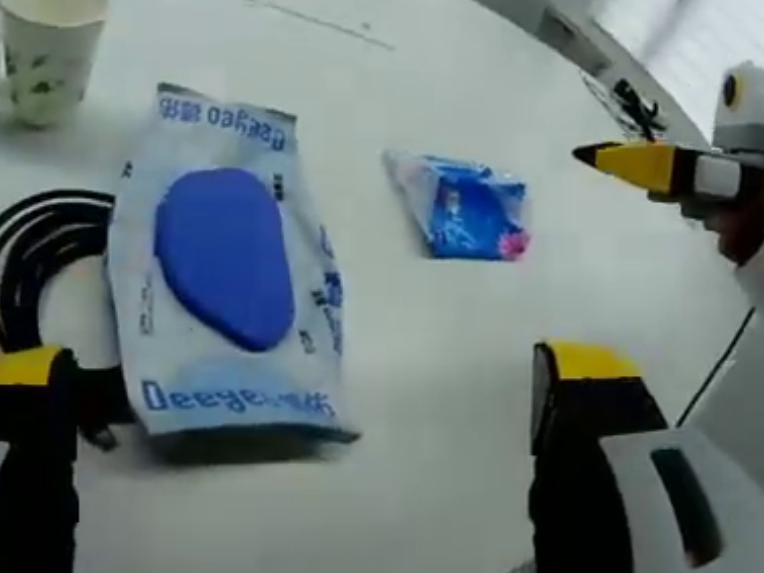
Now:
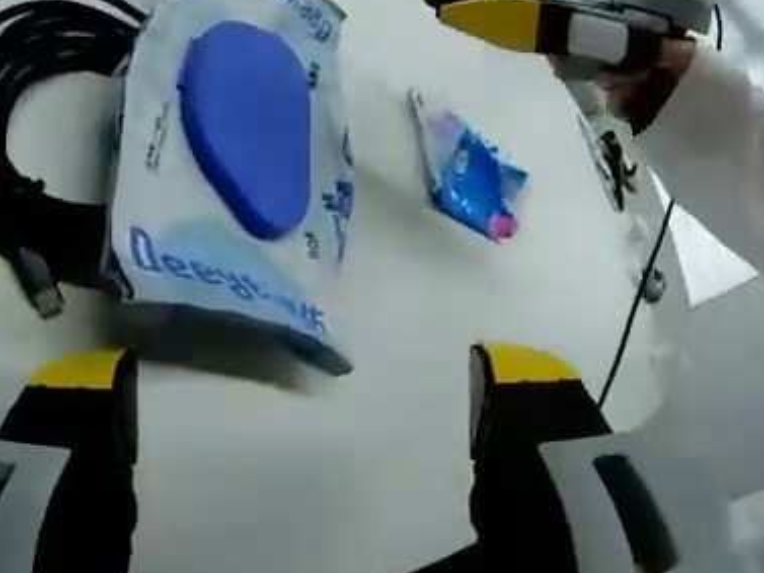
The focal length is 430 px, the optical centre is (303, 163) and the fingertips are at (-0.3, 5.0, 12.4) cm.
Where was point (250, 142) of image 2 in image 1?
[229, 275]
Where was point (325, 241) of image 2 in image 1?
[319, 336]
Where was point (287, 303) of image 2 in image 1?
[290, 398]
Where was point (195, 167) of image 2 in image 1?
[186, 314]
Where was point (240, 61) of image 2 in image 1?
[204, 207]
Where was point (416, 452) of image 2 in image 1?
[443, 497]
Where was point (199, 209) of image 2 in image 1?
[195, 348]
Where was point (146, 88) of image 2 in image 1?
[127, 269]
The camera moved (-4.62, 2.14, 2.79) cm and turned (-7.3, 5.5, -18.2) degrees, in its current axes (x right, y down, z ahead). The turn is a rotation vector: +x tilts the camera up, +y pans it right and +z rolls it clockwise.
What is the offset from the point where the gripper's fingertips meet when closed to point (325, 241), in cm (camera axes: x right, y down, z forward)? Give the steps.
Same point in image 1: (319, 336)
Lens distortion: small
With the camera's turn undone = (319, 336) rotated by (7.3, -5.5, 18.2) degrees = (234, 267)
Disparity in x = 234 − 325 = -91 px
Pixels from centre = 234 − 303 = -69 px
Depth = (focal length × move right − pixels from centre × move ahead) / disparity = (430 × (-4.62) − (-69) × 2.79) / (-91) = (-1986.6 − (-192.51)) / (-91) = -1794.09 / (-91) = 19.7 cm
Right of the camera = (x − centre x) × depth / focal length = (325 − 303) × 19.7 / 430 = 1.0 cm
Down from the camera = (y − centre y) × depth / focal length = (241 − 163) × 19.7 / 430 = 3.6 cm
From the fingertips = (right, down, depth) − fingertips = (1.0, 3.6, 19.7) − (-0.3, 5.0, 12.4) = (1.3, -1.4, 7.3) cm
Would the fingertips close on that exact spot? no
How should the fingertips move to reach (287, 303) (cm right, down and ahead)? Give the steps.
Same point in image 1: (290, 398)
Lens distortion: too large to triangulate
Estimated depth ≈ 14.4 cm
Right of the camera ≈ -0.5 cm
Down from the camera ≈ 4.9 cm
From the fingertips = (right, down, depth) − fingertips = (-0.5, 4.9, 14.4) − (-0.3, 5.0, 12.4) = (-0.2, -0.1, 2.0) cm
Would the fingertips close on that exact spot? no
